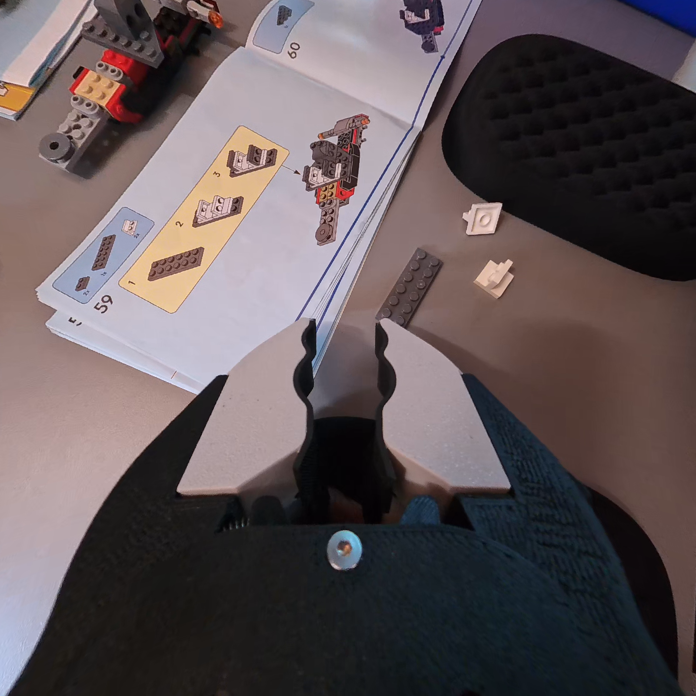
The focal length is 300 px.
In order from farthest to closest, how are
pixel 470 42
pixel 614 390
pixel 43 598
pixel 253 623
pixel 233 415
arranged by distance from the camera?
pixel 470 42 → pixel 614 390 → pixel 43 598 → pixel 233 415 → pixel 253 623

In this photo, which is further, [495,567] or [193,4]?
[193,4]

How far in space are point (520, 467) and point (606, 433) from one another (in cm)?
12.7

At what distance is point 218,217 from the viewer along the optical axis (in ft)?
0.544

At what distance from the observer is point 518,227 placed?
0.176 meters

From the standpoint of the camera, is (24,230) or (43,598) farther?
(24,230)

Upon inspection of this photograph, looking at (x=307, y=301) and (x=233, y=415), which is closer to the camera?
(x=233, y=415)

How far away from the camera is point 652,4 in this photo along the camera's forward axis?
217mm

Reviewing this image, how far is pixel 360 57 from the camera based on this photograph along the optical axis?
19.6 cm

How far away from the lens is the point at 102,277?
15.4 cm

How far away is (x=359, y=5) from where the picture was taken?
0.685 feet

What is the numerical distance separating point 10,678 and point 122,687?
154 millimetres

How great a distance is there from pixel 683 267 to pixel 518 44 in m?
0.167

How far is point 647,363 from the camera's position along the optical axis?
16.2 cm

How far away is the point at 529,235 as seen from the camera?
17.6 cm

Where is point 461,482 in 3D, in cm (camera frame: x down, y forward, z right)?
(2.8, 6.4, 2.4)

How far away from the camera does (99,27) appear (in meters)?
0.162

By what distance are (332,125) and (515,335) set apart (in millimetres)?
167

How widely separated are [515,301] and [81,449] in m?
0.228

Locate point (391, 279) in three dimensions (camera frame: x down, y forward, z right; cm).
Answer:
(-3.8, 16.5, 2.4)

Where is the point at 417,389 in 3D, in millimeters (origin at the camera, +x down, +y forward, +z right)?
(12, 88, 20)

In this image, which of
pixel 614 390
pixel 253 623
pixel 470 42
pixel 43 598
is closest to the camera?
pixel 253 623

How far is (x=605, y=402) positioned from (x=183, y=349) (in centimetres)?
21.8
